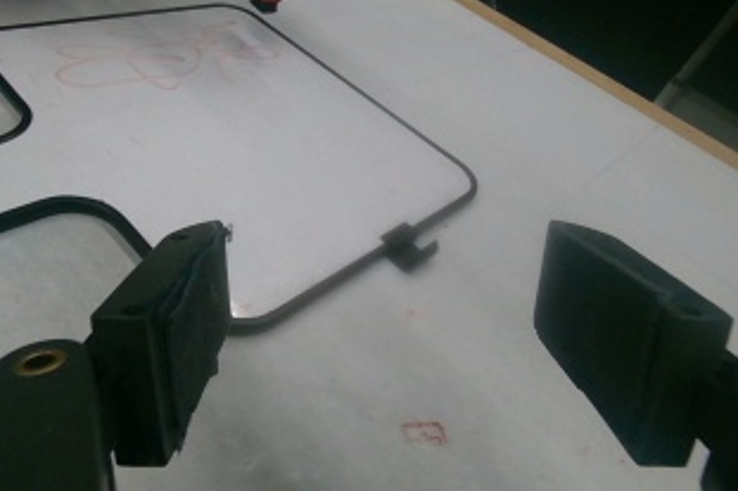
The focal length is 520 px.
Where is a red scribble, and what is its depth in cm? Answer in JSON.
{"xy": [157, 65], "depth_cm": 25.4}
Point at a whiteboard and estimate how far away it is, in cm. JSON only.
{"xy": [191, 124], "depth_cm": 22.8}
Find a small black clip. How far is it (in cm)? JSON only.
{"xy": [404, 254], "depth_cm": 20.9}
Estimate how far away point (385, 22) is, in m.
0.38
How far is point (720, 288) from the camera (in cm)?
25.4
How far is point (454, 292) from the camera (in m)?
0.20
